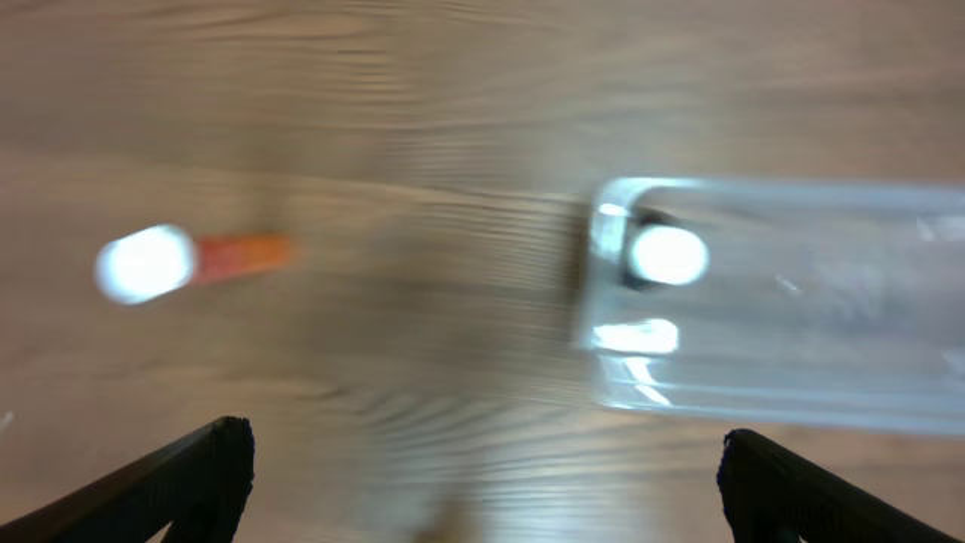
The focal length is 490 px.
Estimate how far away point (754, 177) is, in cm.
35.4
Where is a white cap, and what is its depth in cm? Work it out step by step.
Location: (145, 261)
Opposite edges: (134, 234), (157, 295)
Apparent size = sqrt((157 - 134)^2 + (295 - 234)^2) = 65 px
Actual size: about 3.2 cm
Depth = focal length * actual size / apparent size = 490 * 3.2 / 65 = 24.1 cm
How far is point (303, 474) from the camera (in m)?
0.395
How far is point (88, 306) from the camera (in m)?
0.392
